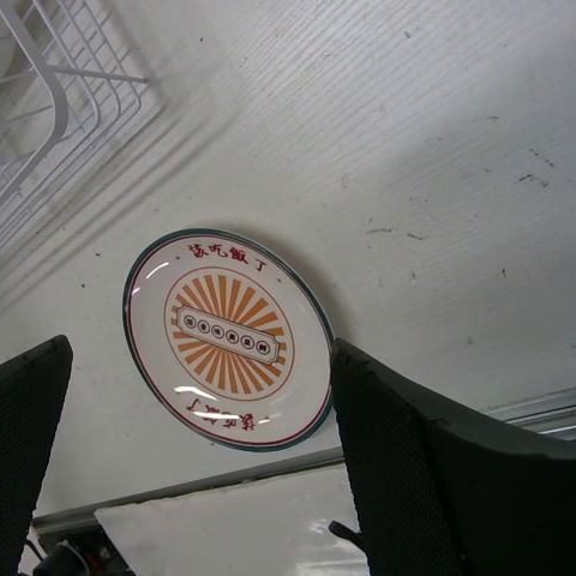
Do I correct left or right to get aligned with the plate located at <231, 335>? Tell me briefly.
Right, judging by the image.
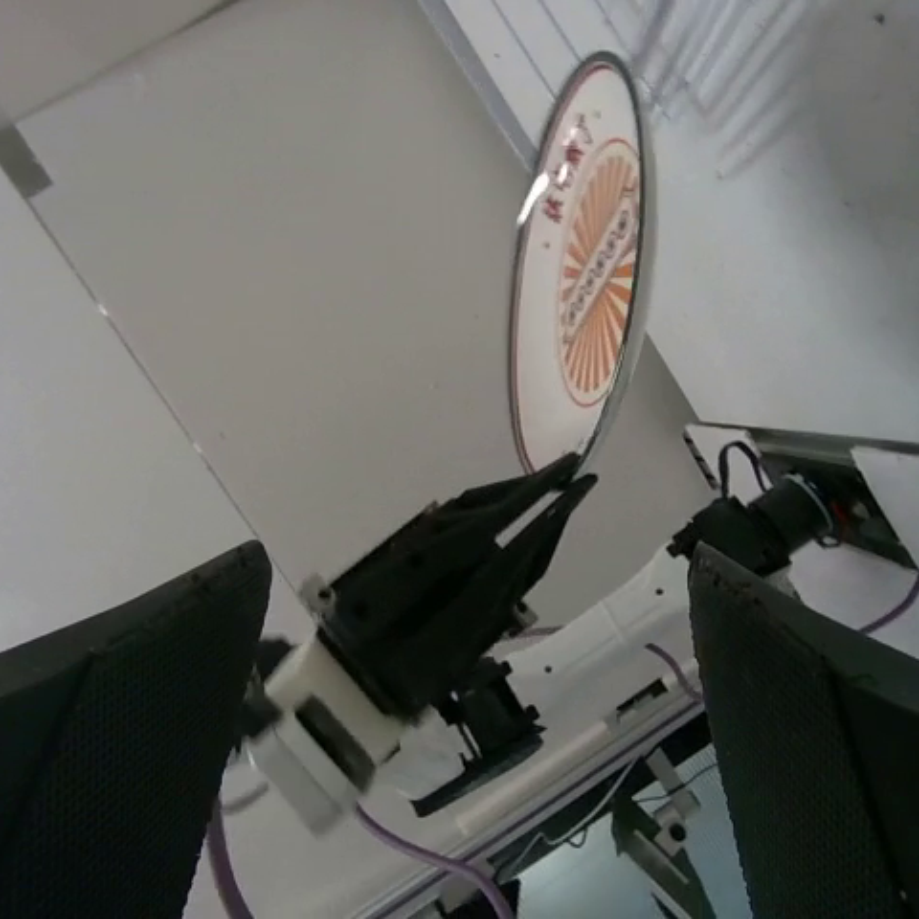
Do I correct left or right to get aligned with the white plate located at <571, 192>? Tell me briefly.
Right, judging by the image.
